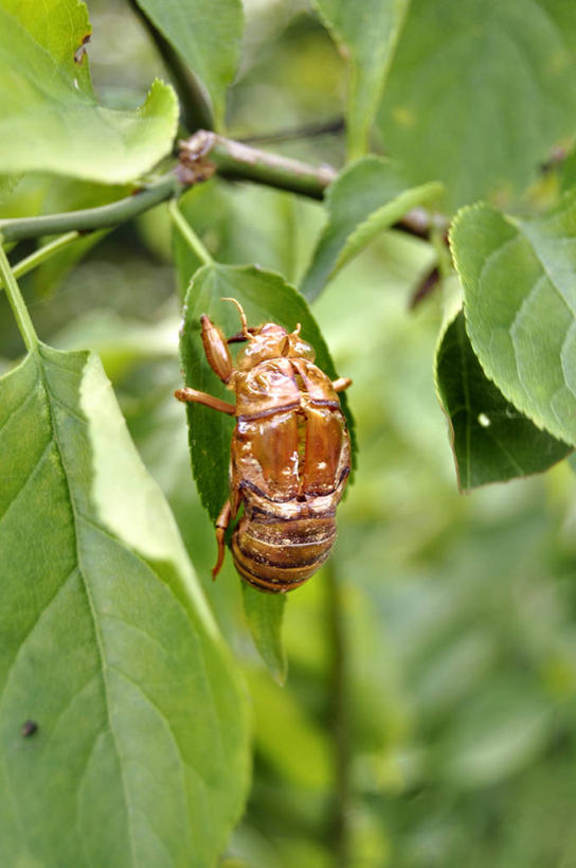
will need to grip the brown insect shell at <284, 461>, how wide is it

1.2 centimetres.

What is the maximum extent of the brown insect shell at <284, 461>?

2.7 centimetres.

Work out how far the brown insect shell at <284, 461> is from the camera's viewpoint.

13.7 centimetres.

